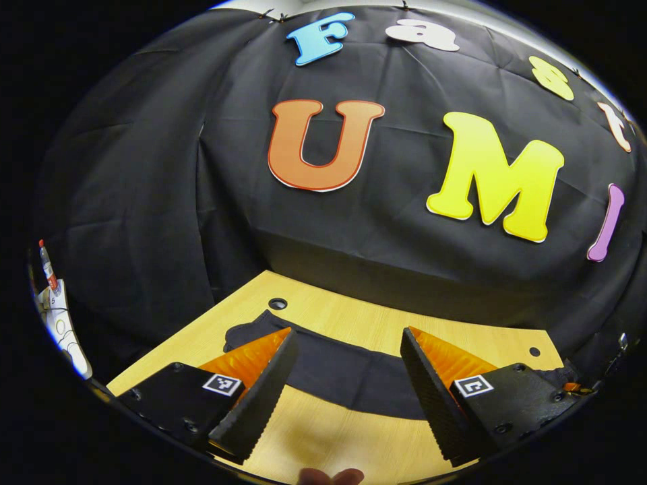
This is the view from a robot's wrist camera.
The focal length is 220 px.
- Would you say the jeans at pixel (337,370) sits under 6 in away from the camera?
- nope
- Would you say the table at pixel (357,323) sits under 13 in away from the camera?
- nope
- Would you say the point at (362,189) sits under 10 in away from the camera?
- nope
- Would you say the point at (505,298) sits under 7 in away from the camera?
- nope
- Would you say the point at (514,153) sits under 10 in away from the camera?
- nope
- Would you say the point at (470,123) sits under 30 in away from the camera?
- yep
